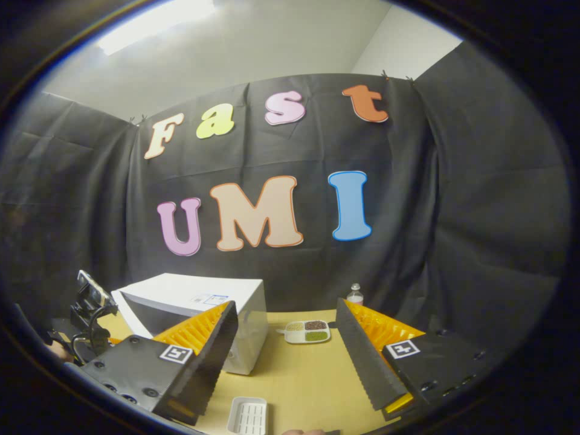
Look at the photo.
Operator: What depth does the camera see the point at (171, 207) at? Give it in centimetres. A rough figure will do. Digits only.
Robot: 86
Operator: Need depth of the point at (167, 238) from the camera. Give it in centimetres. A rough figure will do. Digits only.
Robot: 85
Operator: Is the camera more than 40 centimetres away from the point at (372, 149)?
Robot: yes
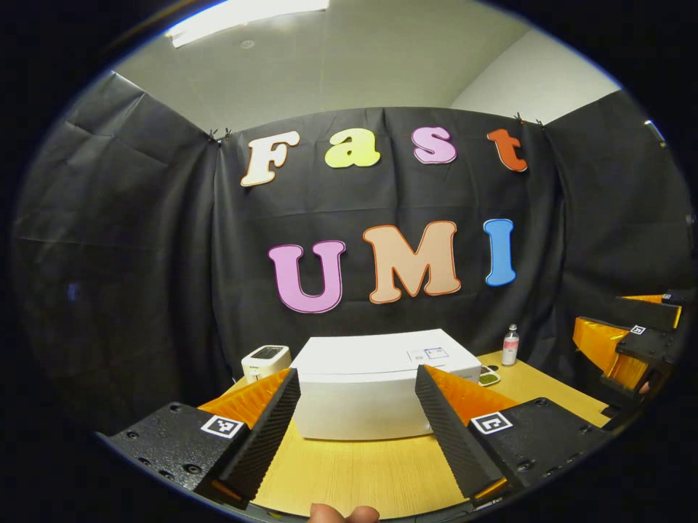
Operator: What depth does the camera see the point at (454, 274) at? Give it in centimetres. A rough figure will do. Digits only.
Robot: 80
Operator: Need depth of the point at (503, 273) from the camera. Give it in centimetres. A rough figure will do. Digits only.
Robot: 77
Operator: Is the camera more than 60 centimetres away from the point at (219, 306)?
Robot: yes
